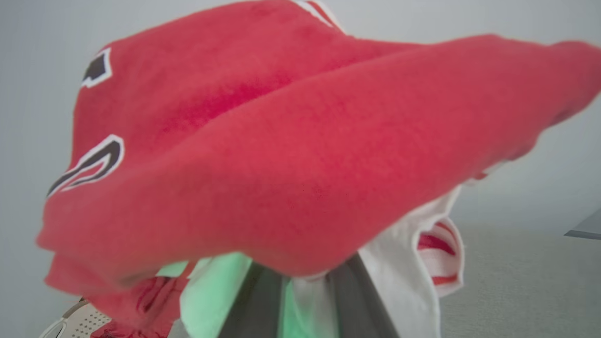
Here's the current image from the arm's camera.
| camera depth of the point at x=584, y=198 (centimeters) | 52 |
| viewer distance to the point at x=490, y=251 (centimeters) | 40 |
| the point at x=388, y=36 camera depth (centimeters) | 37 |
